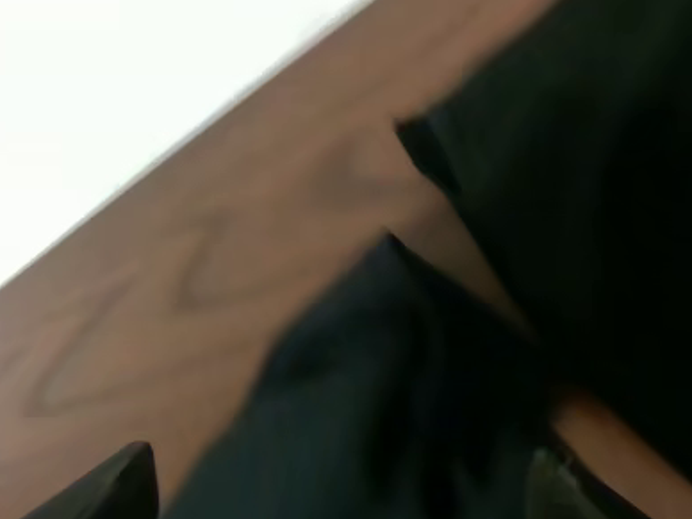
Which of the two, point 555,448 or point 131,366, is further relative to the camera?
point 131,366

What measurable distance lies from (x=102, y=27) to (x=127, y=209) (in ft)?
0.355

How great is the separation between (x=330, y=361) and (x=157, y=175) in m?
0.173

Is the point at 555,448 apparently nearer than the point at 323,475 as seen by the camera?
Yes

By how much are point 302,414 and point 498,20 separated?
155 mm

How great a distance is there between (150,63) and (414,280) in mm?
168

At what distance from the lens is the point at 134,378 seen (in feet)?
0.895

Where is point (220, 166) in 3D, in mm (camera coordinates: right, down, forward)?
(-61, -45, 284)

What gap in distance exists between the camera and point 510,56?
191mm

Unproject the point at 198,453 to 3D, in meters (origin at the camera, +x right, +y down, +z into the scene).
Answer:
(-0.059, 0.079, 0.230)

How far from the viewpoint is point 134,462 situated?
0.272ft

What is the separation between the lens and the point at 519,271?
16.7 centimetres

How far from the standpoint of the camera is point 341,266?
0.215 metres

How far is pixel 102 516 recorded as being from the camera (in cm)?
7.2

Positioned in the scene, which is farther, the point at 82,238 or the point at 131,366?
the point at 82,238

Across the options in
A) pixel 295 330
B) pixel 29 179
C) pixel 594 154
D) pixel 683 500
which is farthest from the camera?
pixel 29 179

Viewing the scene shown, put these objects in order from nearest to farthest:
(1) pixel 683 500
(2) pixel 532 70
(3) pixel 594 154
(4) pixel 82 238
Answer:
(1) pixel 683 500, (3) pixel 594 154, (2) pixel 532 70, (4) pixel 82 238

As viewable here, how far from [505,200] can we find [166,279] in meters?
0.175

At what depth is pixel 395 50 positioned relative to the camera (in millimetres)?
233

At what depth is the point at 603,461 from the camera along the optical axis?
0.464ft

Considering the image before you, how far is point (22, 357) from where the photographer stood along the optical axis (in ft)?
1.157

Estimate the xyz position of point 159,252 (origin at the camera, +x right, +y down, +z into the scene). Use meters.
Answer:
(-0.095, -0.003, 0.294)

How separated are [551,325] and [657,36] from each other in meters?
0.083
